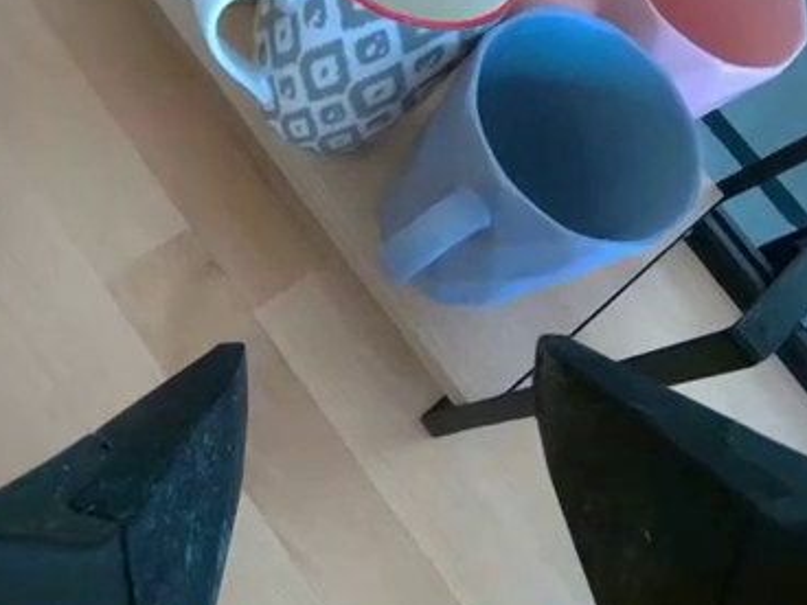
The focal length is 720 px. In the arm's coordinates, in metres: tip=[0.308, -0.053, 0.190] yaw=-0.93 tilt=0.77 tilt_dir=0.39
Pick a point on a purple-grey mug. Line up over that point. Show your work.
Purple-grey mug: at (566, 152)
Spot straight below the gripper: (236, 488)
Offset right in the image ≈ 0.112 m
Offset up in the image ≈ 0.120 m
Image right, in the arm's axes = (cos(yaw), sin(yaw)) = (cos(-0.93), sin(-0.93)) = (0.598, -0.802)
Image up, in the arm's axes = (-sin(yaw), cos(yaw)) = (0.802, 0.598)
Move = offset right × image right + offset up × image up = 0.112 × (0.598, -0.802) + 0.120 × (0.802, 0.598) = (0.163, -0.018) m
New position = tip + move = (0.308, -0.053) + (0.163, -0.018) = (0.471, -0.071) m
Length of the move = √(0.163² + (-0.018)²) = 0.164 m
Lined up already (within 0.02 m)? 0.164 ≥ 0.02, so no
